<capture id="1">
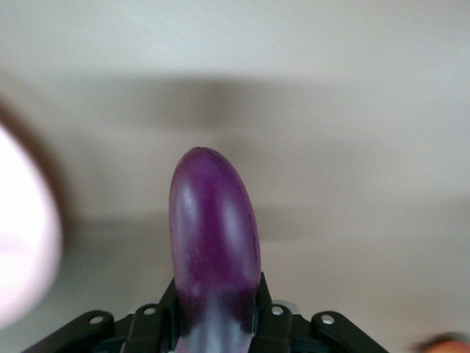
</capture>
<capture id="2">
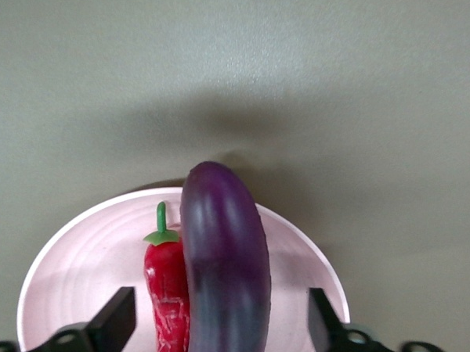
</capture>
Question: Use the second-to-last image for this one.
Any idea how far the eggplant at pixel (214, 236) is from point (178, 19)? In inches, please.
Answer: 5.3 in

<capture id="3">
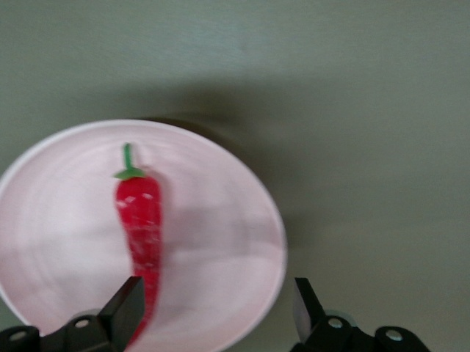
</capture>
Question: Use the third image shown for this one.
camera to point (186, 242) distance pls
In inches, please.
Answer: 8.3 in

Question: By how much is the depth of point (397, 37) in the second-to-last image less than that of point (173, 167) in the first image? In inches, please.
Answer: 1.6 in

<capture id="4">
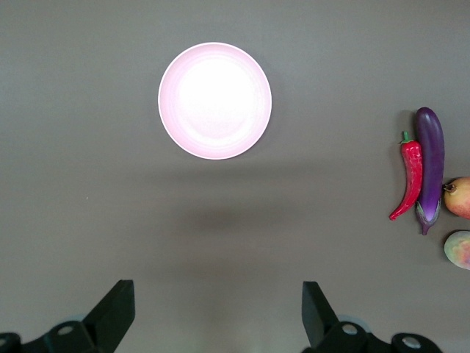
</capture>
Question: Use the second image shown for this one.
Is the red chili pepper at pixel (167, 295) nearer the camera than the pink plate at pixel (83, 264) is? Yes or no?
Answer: Yes

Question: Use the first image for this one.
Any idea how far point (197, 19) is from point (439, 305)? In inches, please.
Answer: 13.4 in

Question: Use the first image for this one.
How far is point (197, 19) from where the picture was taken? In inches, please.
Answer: 6.7 in

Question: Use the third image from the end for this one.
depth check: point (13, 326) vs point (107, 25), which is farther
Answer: Point (13, 326)

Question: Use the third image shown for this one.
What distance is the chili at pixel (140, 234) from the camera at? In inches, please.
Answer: 7.5 in

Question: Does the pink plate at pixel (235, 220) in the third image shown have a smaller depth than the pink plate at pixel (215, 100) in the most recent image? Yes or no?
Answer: Yes

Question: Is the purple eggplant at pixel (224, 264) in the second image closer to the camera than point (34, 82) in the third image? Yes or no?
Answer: Yes

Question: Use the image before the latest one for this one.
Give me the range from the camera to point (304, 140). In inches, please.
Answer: 7.8 in

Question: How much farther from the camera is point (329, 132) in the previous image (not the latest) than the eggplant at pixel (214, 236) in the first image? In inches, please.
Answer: 3.6 in

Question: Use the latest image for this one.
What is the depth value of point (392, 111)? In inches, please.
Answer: 20.5 in

